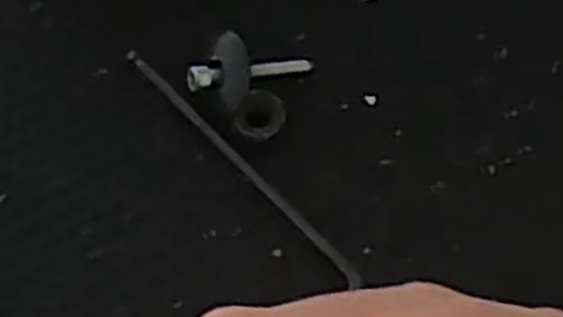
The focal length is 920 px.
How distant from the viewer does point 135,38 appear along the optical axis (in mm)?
337

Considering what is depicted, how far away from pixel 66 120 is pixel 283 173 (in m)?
0.079

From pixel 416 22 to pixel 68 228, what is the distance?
148mm

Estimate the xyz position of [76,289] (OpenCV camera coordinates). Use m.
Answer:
(-0.068, 0.043, 0.304)

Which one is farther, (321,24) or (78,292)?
(321,24)

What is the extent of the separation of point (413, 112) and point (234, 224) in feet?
0.252

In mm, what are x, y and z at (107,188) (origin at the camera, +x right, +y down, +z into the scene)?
(-60, 10, 316)

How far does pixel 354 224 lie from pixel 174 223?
6.1 centimetres

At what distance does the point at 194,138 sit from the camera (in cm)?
32.3

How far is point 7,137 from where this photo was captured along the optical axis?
31.8cm

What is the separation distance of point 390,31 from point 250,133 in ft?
0.224

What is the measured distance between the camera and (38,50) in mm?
333

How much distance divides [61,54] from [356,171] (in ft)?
0.377

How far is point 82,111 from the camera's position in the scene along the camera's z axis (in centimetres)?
32.5

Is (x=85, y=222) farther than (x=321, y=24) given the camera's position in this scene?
No

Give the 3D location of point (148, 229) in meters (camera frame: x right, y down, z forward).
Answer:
(-0.045, 0.024, 0.312)

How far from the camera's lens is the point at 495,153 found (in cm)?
32.9

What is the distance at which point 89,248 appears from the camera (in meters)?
0.308

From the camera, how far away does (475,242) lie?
0.315 metres

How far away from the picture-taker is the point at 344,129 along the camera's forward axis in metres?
0.329
